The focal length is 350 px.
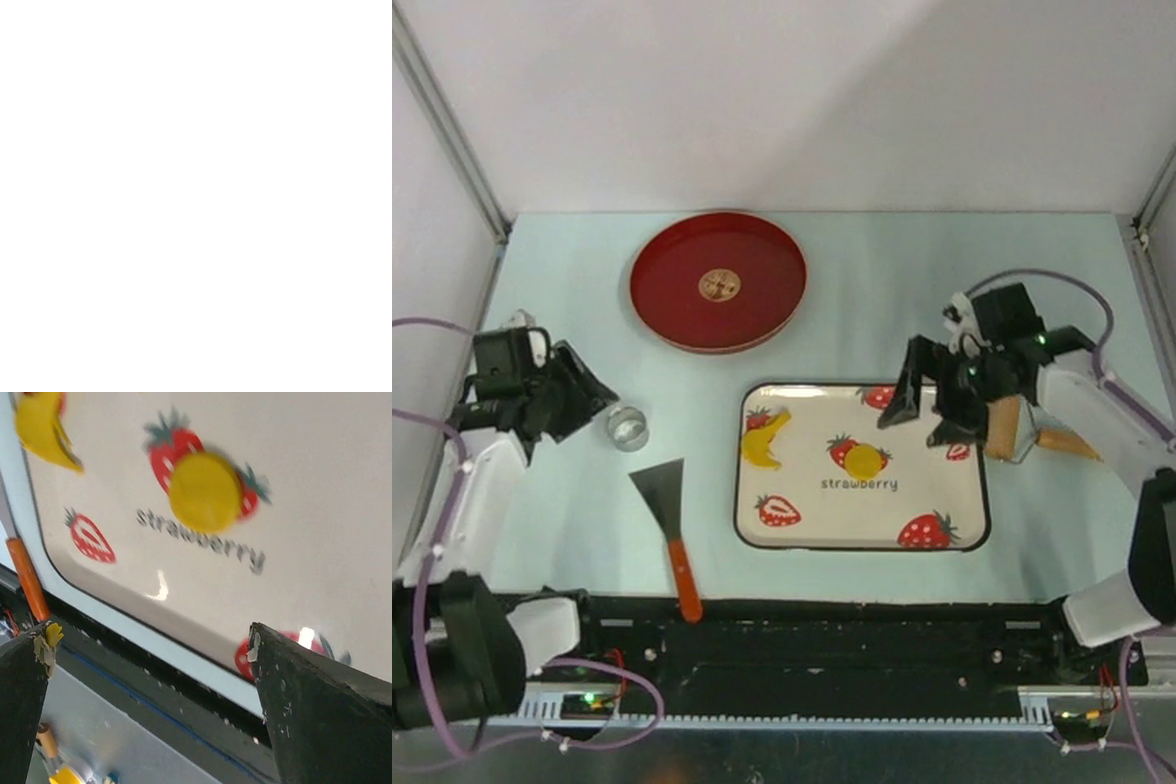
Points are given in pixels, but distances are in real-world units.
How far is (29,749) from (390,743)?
0.352 ft

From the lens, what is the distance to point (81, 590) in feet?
1.20

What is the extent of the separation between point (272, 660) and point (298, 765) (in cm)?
3.3

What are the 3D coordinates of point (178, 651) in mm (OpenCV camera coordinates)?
(-18, 63, 349)

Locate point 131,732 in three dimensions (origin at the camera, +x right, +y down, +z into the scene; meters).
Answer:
(-0.097, 0.215, 0.510)

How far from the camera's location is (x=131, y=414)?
23.7cm

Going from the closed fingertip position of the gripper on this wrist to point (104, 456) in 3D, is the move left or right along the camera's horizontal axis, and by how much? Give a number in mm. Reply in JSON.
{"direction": "left", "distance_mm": 53}

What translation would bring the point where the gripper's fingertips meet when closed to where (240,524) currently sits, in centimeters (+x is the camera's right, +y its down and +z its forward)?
(4.8, -5.9, 8.7)

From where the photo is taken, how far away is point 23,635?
118 mm

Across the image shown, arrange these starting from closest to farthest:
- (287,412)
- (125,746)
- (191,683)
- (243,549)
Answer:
(287,412), (243,549), (191,683), (125,746)

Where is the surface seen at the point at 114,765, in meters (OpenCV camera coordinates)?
(-0.150, 0.328, 0.630)

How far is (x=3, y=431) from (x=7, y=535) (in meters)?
0.14

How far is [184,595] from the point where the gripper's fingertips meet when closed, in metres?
0.15

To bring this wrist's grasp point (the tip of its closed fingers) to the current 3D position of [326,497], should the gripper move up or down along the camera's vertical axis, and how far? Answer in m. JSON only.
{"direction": "up", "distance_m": 0.066}

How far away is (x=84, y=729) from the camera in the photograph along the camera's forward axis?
629mm

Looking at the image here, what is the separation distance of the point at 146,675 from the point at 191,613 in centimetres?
13.6

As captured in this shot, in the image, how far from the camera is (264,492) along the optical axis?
0.22 meters

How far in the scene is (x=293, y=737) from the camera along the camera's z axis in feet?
0.35

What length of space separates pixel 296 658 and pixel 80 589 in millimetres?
303

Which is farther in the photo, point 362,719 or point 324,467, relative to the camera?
point 324,467

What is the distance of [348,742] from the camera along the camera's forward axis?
79 mm

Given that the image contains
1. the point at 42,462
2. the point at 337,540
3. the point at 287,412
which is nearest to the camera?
the point at 287,412

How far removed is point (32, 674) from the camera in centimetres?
11.6

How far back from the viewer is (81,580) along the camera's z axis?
1.204ft

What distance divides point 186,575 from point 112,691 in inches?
10.43

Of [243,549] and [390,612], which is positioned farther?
[243,549]

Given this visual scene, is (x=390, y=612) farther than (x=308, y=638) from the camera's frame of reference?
No
